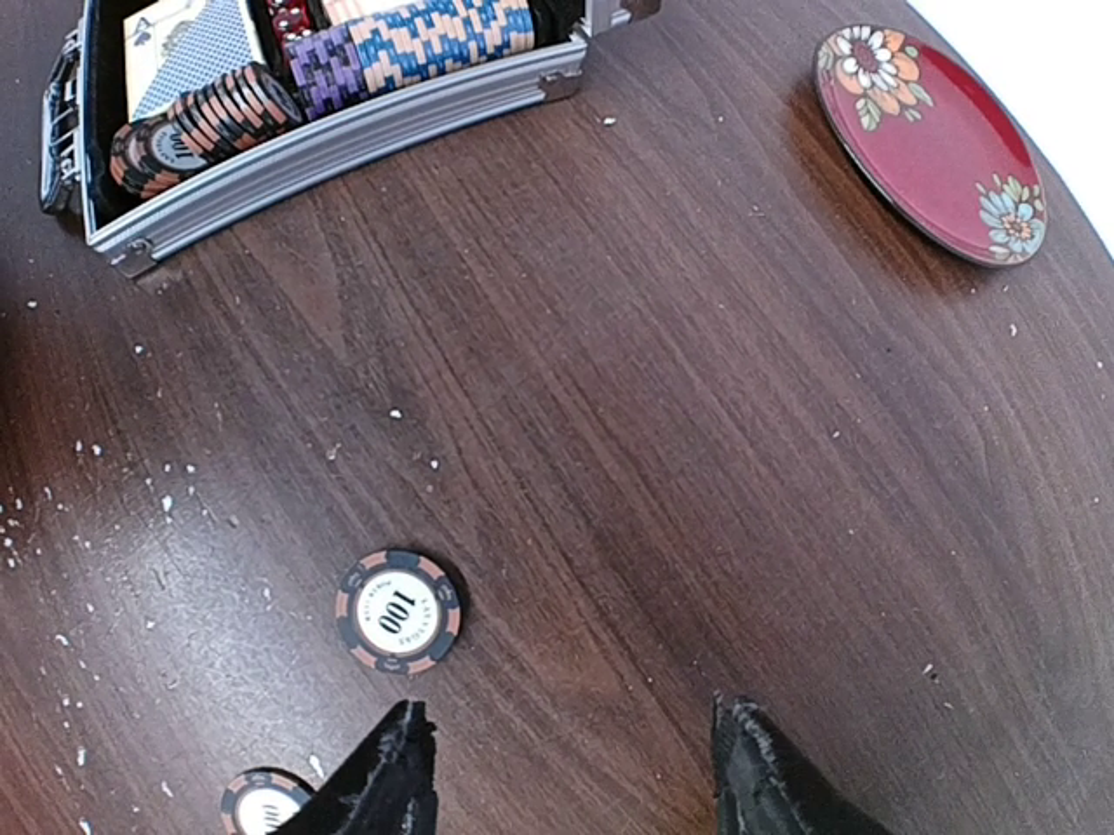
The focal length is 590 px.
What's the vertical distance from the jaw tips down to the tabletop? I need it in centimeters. Approximately 9.2 cm
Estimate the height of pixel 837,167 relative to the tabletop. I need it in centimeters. Approximately 0.0 cm
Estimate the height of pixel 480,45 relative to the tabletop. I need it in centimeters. Approximately 3.4 cm
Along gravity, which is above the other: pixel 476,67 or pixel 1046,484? Pixel 476,67
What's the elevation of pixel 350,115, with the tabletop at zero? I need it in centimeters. Approximately 3.3 cm
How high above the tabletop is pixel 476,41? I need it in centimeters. Approximately 3.6 cm
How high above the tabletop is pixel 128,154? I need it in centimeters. Approximately 3.5 cm
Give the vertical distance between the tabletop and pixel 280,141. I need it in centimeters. Approximately 3.3 cm
